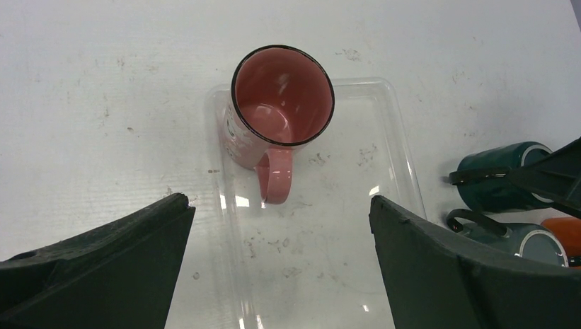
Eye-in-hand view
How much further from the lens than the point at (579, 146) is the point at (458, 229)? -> Around 98 mm deeper.
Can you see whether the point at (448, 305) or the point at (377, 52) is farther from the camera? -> The point at (377, 52) lies farther out.
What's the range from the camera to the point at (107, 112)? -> Roughly 318 mm.
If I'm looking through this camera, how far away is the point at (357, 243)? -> Its depth is about 365 mm.
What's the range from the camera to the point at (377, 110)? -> The point at (377, 110) sits about 415 mm away.
